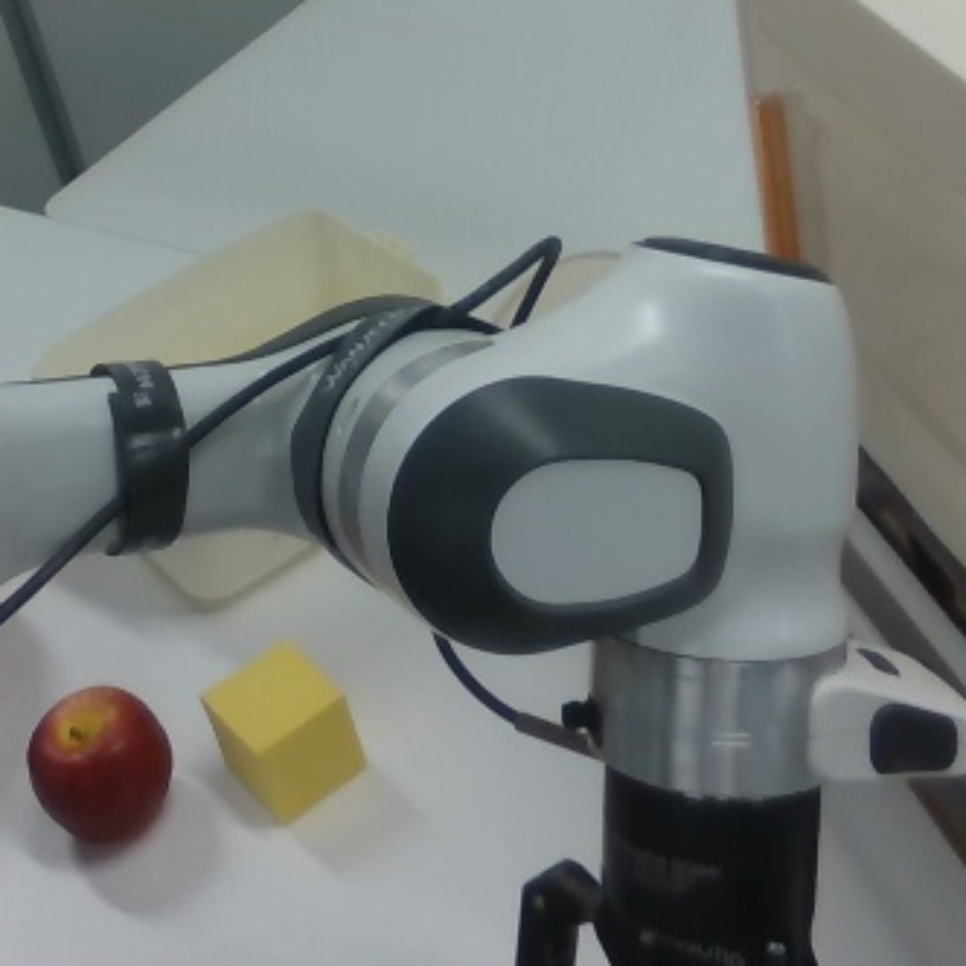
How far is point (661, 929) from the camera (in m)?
0.597
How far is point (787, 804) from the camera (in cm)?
60.2
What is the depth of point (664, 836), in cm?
59.3
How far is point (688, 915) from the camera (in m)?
0.592
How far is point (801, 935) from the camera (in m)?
0.603
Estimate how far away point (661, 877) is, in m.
0.596
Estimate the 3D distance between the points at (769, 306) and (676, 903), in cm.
20.5
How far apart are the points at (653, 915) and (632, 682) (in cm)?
8.3
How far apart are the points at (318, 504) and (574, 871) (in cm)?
19.6
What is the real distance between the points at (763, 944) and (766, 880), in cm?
2.3
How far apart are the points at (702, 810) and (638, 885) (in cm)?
3.5
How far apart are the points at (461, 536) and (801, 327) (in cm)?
13.2
